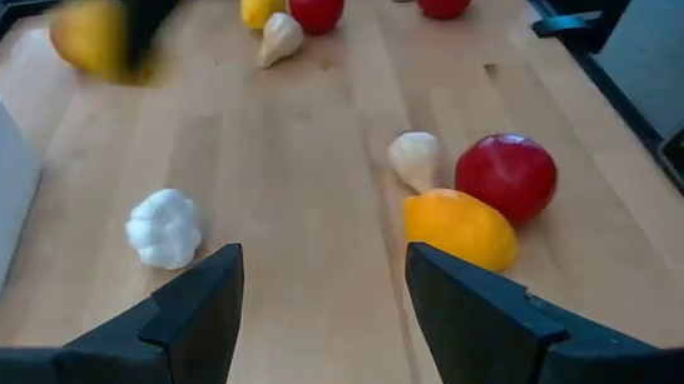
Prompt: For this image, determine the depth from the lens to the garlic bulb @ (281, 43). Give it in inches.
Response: 17.9in.

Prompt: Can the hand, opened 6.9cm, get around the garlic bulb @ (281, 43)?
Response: Yes.

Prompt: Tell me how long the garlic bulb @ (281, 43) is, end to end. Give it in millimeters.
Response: 60mm.

